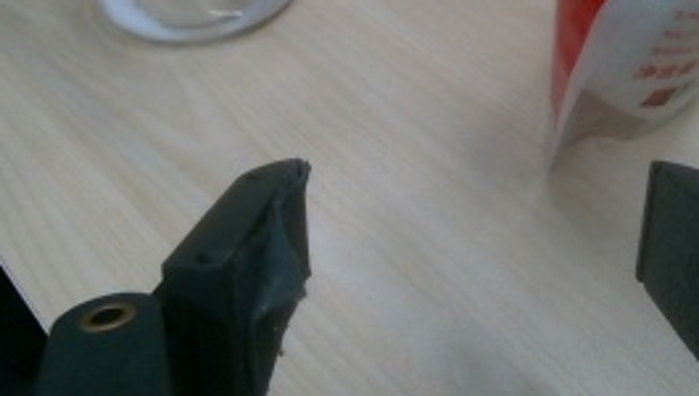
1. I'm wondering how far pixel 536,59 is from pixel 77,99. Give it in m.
About 0.156 meters.
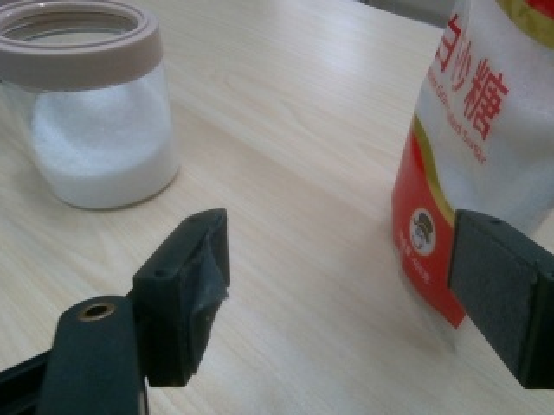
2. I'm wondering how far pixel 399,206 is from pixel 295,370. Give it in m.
About 0.098 meters.
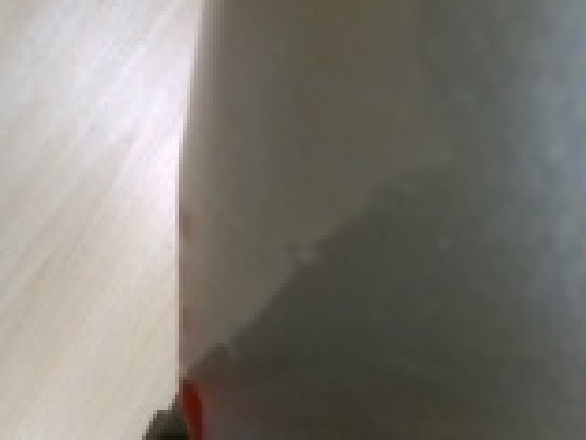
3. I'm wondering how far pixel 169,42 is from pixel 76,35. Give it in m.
About 0.047 meters.
